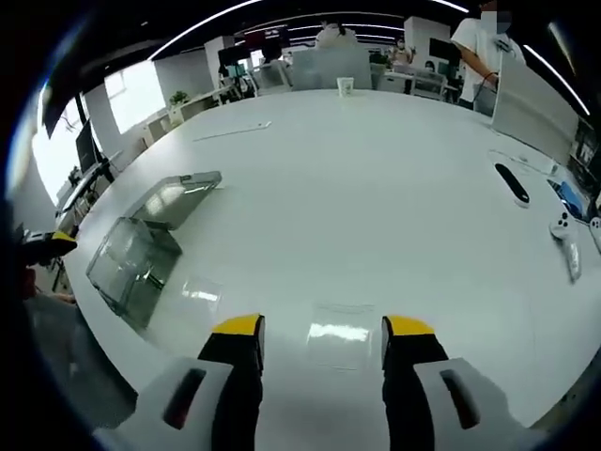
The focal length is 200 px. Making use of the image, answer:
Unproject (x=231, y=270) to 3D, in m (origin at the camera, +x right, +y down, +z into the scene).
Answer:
(-0.084, 0.043, 0.181)

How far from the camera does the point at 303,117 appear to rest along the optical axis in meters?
0.49

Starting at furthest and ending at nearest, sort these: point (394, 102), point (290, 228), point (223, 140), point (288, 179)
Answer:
point (394, 102) → point (223, 140) → point (288, 179) → point (290, 228)

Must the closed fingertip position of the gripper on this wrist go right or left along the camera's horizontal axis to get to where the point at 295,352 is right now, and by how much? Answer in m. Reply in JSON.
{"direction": "left", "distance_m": 0.027}

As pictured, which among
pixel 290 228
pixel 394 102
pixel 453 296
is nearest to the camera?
pixel 453 296

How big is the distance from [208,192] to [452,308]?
307 millimetres

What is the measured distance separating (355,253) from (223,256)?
0.14m

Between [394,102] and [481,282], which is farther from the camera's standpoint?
[394,102]

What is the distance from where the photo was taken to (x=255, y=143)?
1.281 feet

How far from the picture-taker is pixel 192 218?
0.24 meters

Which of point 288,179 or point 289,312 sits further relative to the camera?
point 288,179

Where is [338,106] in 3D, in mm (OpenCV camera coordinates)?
(74, -390, 555)

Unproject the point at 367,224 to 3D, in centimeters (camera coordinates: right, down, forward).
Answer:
(5.5, -0.3, 20.6)

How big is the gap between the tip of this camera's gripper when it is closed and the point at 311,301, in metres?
0.03

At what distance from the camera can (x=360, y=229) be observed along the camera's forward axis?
0.661 feet

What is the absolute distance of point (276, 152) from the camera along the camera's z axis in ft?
1.12

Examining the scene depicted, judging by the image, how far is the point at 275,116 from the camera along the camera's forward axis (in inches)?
21.02

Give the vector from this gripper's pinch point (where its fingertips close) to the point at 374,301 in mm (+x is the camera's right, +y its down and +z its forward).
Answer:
(37, 5, 22)

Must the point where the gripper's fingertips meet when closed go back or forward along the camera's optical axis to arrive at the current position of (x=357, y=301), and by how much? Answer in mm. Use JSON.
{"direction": "forward", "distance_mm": 24}

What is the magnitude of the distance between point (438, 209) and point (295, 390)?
24.1cm

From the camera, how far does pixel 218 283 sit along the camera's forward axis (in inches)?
6.75

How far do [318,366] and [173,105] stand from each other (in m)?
4.83

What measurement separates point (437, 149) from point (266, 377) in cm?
43.9

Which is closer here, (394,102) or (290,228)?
(290,228)

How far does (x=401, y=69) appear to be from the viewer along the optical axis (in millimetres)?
2193

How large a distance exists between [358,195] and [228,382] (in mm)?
227

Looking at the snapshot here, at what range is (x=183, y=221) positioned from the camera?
0.19 m
